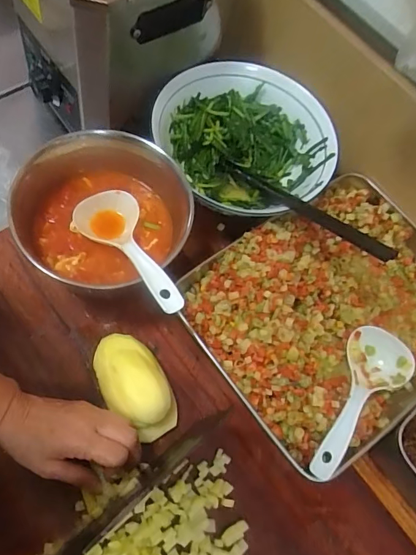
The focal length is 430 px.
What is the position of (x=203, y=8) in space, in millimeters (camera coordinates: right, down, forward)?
(-8, -248, 422)

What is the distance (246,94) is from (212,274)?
22.7cm

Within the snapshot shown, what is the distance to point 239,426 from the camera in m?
0.431

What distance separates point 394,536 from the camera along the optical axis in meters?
0.422

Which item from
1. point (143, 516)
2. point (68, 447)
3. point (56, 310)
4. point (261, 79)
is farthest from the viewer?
point (261, 79)

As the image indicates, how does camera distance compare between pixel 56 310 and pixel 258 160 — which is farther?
pixel 258 160

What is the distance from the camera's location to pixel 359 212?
51.2cm

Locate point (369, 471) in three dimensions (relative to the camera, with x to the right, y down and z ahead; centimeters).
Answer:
(15.9, 19.6, 44.1)

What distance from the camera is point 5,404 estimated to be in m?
0.345

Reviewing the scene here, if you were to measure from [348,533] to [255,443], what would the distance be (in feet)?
0.390

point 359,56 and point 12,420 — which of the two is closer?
point 12,420

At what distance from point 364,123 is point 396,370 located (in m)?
0.268

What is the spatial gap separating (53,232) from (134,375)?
0.165 metres

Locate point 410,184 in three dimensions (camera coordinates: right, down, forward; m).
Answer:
(0.215, -0.098, 0.506)

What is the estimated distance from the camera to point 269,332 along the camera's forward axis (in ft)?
1.395

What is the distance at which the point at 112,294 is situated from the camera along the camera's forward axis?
0.433 meters

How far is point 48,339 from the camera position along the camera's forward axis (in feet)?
1.417

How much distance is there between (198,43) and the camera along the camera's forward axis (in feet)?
1.508

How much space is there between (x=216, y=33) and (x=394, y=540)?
53.2cm

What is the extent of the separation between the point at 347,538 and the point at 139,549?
0.198 metres

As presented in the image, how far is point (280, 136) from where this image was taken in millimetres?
529

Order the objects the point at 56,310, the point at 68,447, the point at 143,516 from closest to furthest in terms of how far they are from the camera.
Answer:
the point at 68,447
the point at 143,516
the point at 56,310
